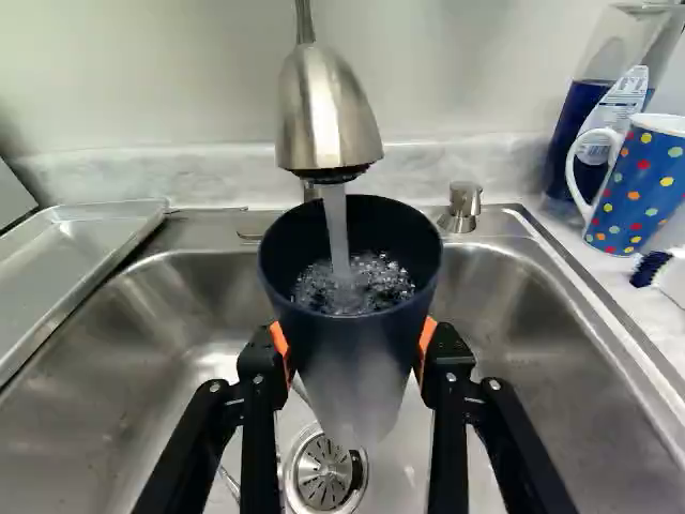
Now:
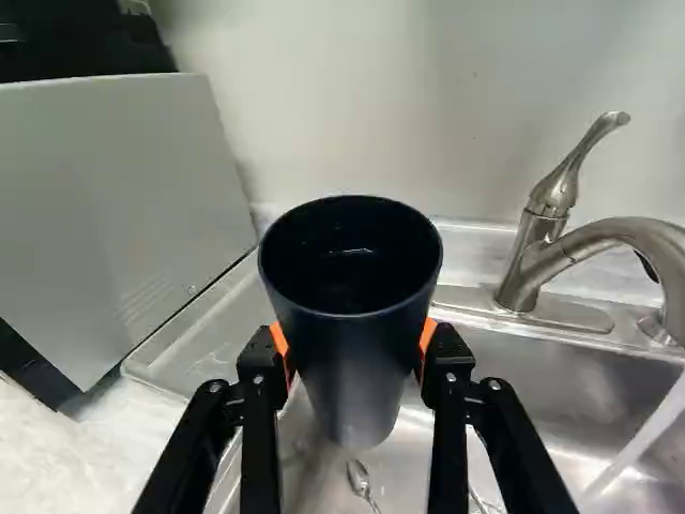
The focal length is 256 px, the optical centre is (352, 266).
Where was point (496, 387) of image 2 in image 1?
on the gripper
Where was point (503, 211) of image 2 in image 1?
hidden
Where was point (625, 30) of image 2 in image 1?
out of view
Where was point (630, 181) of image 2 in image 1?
[412, 75]
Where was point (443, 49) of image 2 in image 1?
out of view
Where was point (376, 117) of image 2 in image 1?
[124, 16]
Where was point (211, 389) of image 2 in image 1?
on the gripper
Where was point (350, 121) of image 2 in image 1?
[96, 26]
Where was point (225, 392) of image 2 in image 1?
on the gripper
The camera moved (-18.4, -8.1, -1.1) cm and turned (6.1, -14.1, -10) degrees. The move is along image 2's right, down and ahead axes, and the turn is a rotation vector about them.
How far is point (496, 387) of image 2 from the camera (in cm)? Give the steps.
In image 1: it moves with the camera, so can't triangulate
Depth by eye ≈ 11.7 cm
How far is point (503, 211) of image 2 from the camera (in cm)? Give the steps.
In image 1: hidden, so can't triangulate
Depth by eye ≈ 42.5 cm
